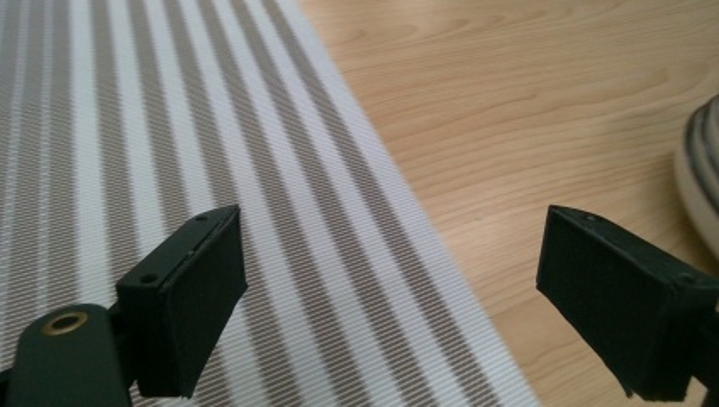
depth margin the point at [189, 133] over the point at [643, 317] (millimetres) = 129
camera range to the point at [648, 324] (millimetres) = 65
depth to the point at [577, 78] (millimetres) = 273
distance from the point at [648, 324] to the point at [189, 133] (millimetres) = 201
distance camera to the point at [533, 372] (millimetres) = 148
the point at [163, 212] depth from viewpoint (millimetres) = 166
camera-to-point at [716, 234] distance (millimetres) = 169
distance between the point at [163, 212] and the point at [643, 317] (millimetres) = 173
